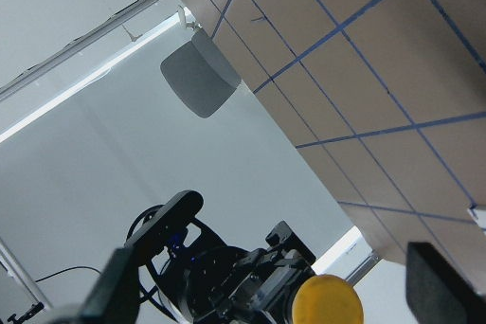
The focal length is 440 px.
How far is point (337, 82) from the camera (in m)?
0.986
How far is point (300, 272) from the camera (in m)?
0.325
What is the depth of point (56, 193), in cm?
253.2
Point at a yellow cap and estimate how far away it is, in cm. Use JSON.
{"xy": [325, 299], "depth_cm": 27.2}
